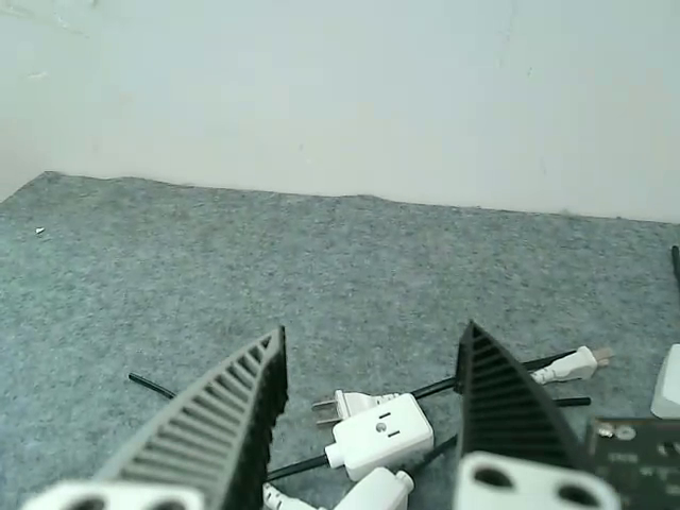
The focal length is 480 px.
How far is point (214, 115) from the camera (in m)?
0.464
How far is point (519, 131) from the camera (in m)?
0.413
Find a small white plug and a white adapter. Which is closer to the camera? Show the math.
Small white plug: pixel (579, 366), depth ≈ 28.8 cm
White adapter: pixel (390, 432), depth ≈ 25.4 cm
Compare the depths: 25.4 < 28.8
Closer: white adapter
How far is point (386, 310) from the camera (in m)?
0.355
